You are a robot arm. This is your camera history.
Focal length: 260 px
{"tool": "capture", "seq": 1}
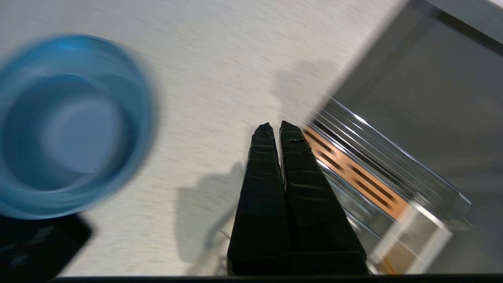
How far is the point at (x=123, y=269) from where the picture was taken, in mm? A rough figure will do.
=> 267 millimetres.
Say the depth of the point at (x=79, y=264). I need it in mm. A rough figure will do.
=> 274 millimetres.
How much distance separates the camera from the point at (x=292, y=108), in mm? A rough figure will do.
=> 275 millimetres.
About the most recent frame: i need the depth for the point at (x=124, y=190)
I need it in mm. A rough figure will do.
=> 281 millimetres.
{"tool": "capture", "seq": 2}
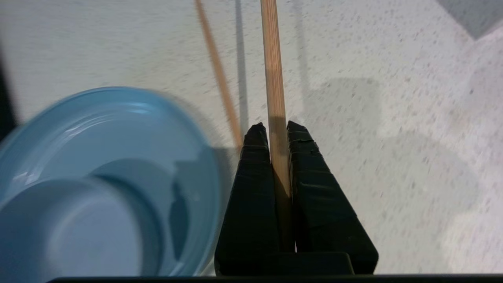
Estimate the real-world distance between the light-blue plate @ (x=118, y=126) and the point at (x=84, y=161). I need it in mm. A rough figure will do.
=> 45 millimetres.
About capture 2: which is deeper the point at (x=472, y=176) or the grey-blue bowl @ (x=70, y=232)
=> The grey-blue bowl @ (x=70, y=232).
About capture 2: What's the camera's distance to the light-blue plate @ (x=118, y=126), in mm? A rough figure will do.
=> 244 millimetres.
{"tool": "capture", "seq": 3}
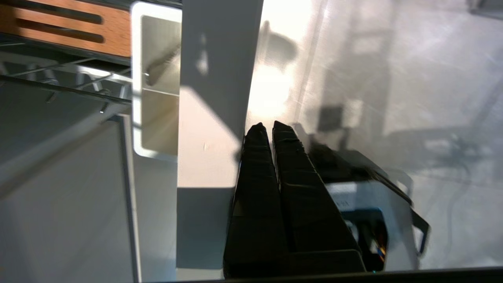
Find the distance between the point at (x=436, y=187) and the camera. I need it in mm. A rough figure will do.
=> 963 millimetres.
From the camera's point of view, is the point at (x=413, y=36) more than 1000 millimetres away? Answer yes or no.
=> No.
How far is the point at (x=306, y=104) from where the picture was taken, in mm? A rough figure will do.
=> 856 millimetres.
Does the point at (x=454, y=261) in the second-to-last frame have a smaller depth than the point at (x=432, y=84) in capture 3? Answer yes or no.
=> Yes.
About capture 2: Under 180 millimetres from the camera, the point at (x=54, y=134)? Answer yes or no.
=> No.
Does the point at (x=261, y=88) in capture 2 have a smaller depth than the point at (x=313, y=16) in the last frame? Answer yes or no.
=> Yes.
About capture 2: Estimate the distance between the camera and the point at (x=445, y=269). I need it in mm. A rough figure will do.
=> 180 millimetres.
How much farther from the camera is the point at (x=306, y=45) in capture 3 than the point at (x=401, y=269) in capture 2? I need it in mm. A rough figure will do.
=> 594 millimetres.
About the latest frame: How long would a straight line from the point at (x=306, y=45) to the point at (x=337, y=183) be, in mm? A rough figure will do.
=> 422 millimetres.
